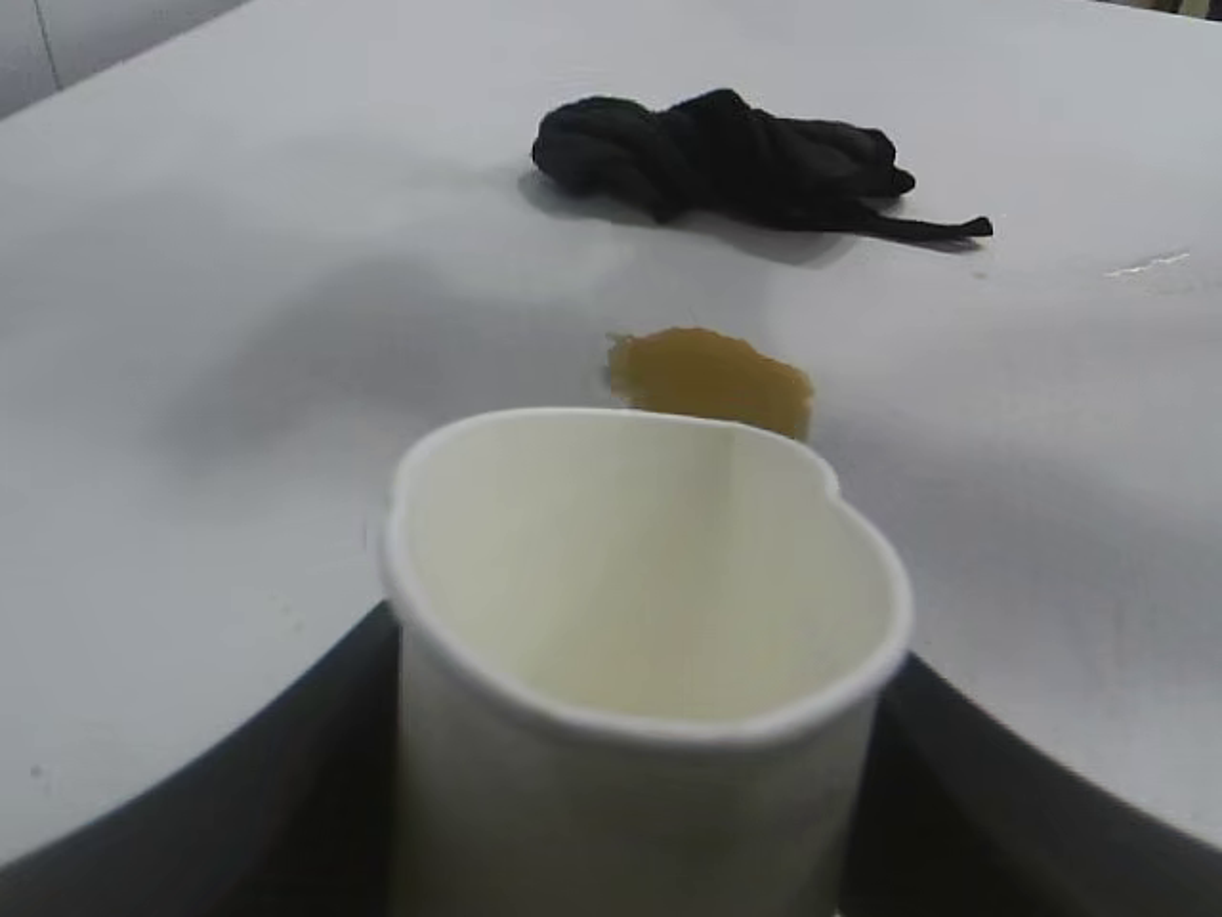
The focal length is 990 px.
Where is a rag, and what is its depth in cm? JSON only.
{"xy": [726, 155], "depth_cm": 29.4}
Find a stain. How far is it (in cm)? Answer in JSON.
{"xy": [711, 375], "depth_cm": 25.1}
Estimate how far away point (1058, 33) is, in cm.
47.6
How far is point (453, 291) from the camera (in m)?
0.280
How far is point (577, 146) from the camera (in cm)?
29.8
